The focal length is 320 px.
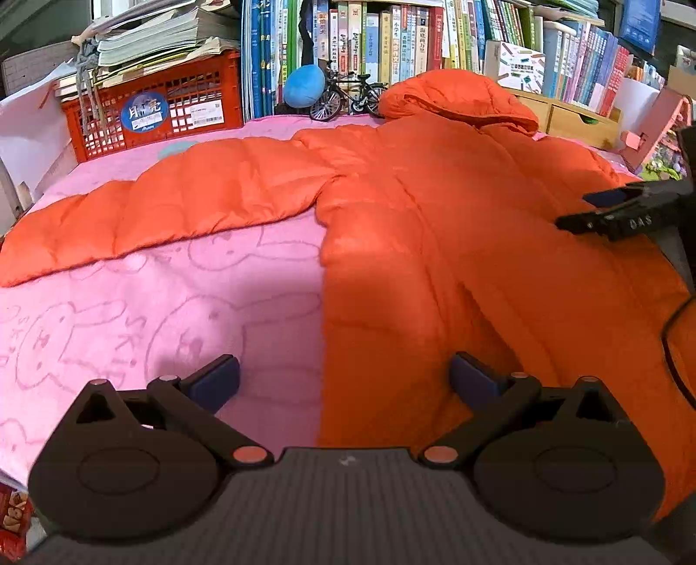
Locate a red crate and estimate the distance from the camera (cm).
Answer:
(161, 112), 44.6 cm

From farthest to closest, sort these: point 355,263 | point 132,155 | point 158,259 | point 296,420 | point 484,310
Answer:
1. point 132,155
2. point 158,259
3. point 355,263
4. point 484,310
5. point 296,420

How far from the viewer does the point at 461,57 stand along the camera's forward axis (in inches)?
20.00

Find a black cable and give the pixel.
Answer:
[666,352]

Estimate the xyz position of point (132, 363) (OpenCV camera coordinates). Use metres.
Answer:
(-0.119, 0.045, 0.147)

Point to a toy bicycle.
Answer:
[348, 95]

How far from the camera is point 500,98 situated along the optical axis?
1.370ft

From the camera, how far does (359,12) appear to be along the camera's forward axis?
421 millimetres

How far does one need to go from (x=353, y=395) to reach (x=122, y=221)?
0.770 feet

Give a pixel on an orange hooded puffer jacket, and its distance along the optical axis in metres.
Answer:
[435, 226], 0.207 metres

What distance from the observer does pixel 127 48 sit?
1.067 ft

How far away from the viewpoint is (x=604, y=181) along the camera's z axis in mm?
307

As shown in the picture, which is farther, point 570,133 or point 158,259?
point 570,133

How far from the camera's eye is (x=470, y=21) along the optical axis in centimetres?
45.2

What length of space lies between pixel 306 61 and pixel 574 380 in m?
0.56

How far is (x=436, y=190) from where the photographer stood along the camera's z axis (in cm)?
24.4

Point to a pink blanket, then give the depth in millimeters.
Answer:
(130, 313), 172 millimeters

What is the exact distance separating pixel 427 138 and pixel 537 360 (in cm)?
27.3

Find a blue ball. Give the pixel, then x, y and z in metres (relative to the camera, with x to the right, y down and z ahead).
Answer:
(304, 84), at (-0.068, -0.312, 0.446)

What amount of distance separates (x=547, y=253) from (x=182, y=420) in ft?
0.73

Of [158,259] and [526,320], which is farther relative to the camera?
[158,259]

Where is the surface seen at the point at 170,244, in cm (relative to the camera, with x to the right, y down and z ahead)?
(-13.7, -2.9, 22.5)

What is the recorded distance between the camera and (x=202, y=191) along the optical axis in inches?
9.30
